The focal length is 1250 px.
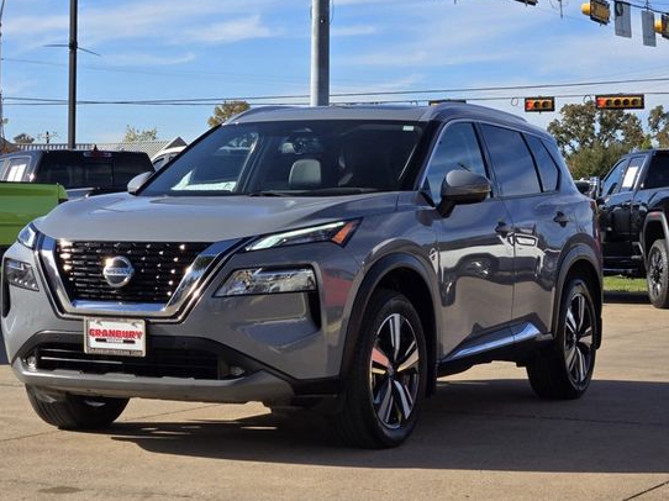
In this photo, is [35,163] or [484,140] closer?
[484,140]

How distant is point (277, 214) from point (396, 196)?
837 millimetres

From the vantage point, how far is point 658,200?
16723 mm

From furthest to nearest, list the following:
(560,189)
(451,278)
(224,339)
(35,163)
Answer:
(35,163), (560,189), (451,278), (224,339)

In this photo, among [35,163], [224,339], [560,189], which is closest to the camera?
[224,339]

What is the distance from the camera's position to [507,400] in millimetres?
8663

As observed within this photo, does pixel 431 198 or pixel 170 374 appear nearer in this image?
pixel 170 374

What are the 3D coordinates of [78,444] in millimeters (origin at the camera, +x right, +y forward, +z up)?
(-1364, 6658, -1036)

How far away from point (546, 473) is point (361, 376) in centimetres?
100

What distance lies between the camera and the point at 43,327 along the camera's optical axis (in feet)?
20.4

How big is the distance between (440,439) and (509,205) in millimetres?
1760

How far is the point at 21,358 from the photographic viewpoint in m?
6.39

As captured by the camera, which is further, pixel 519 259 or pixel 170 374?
pixel 519 259

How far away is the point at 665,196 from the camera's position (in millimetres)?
16536

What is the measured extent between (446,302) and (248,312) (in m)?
1.52

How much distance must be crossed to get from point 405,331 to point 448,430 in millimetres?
931

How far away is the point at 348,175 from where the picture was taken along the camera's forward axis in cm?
711

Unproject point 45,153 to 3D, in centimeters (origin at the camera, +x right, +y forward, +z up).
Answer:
(-437, 1880, 146)

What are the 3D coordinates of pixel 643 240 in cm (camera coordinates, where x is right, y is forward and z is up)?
(421, 1710, 14)

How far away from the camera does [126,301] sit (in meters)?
6.04

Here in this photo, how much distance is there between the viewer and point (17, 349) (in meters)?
6.39

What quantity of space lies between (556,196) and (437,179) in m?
1.80

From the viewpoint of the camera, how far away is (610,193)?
19.1 metres
